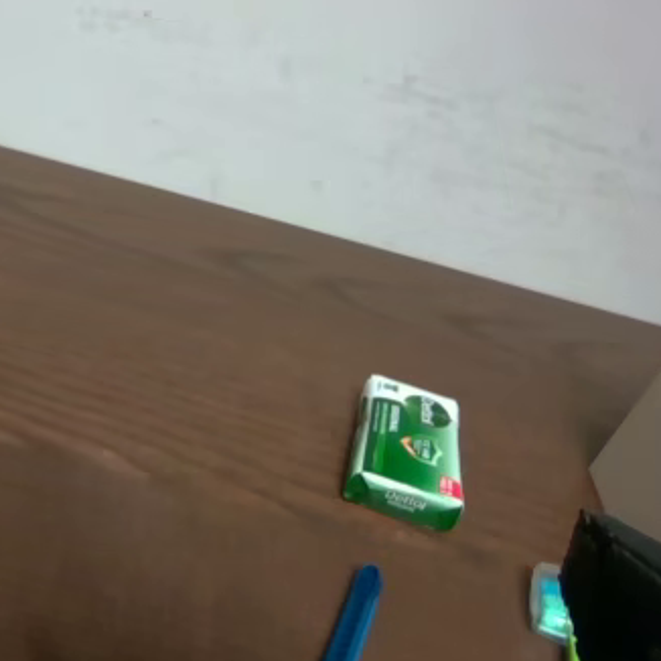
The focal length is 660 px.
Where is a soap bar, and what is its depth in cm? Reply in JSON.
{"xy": [402, 473], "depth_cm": 33.1}
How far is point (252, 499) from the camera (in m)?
0.328
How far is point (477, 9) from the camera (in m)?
0.509
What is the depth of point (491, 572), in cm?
32.4
